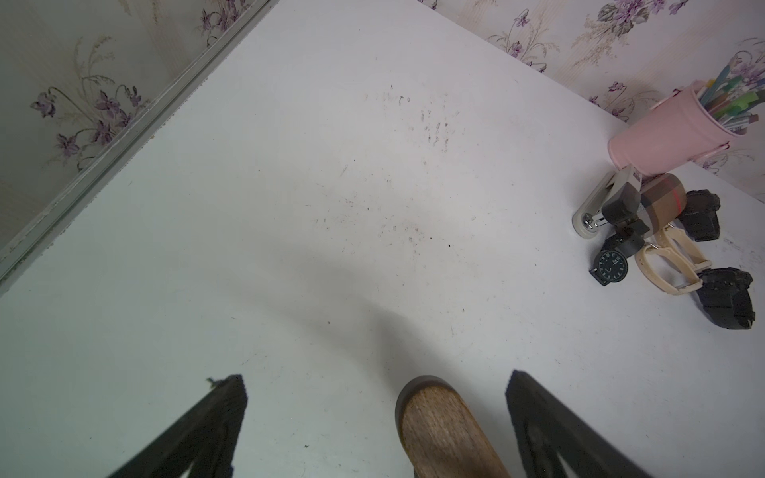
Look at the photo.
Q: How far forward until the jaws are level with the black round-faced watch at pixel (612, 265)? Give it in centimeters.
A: 23.7 centimeters
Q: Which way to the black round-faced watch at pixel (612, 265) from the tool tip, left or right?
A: right
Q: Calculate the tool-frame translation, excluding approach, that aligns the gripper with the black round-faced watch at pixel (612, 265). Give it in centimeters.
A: right 31.1 centimeters, down 10.5 centimeters
